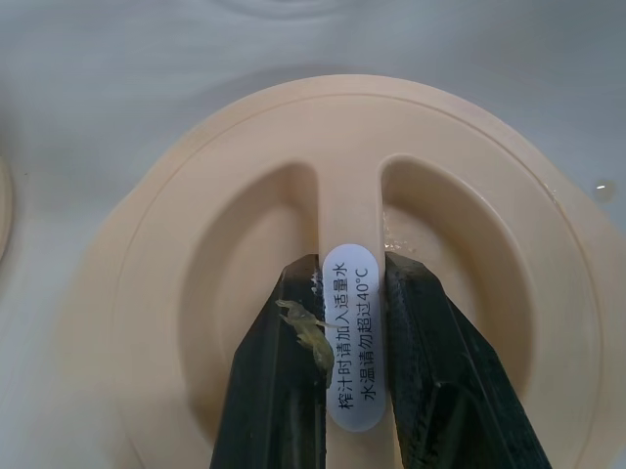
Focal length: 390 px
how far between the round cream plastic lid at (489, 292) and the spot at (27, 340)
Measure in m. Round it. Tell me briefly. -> Close to 0.13 m.
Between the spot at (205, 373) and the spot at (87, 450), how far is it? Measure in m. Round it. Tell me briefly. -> ~0.03 m
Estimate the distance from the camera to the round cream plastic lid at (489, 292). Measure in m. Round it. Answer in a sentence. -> The camera is 0.10 m from the round cream plastic lid at (489, 292).
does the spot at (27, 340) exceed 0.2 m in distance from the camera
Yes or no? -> No.
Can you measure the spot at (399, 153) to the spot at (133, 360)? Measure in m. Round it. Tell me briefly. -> I get 0.09 m.
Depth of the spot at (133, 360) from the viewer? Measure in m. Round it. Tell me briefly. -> Maybe 0.09 m.
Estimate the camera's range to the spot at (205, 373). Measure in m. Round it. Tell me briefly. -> 0.10 m or so.
